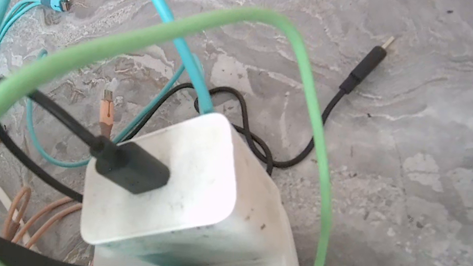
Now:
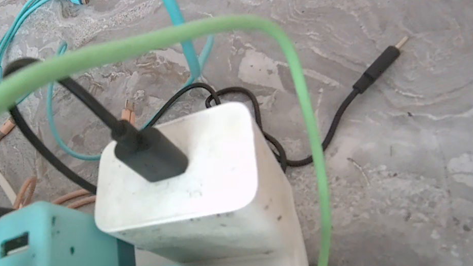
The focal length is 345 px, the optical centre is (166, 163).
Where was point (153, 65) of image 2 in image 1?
[131, 71]
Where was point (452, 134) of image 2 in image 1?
[408, 134]
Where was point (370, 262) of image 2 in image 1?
[331, 260]
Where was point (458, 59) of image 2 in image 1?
[415, 60]
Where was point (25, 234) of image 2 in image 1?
moved
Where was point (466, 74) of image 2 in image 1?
[421, 75]
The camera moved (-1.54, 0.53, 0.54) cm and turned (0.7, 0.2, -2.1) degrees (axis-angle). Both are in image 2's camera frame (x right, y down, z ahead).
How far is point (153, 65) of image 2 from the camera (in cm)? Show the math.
Match in image 1: (131, 71)
Lens distortion: small, but non-square pixels can throw off triangulation
Estimated depth ~ 25.6 cm
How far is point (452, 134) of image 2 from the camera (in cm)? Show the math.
Match in image 1: (408, 134)
Lens distortion: small
Corrected for the turn = (408, 134) rotated by (-0.7, -0.2, 2.1) degrees = (407, 147)
Disparity in x = 407 - 452 = -45 px
Pixels from centre = 407 - 166 = 241 px
Depth = (focal length * move right - pixels from centre * move ahead) / disparity = (345 * (-1.54) - 241 * 0.54) / (-45) = (-531.3 - 130.14) / (-45) = -661.44 / (-45) = 14.7 cm
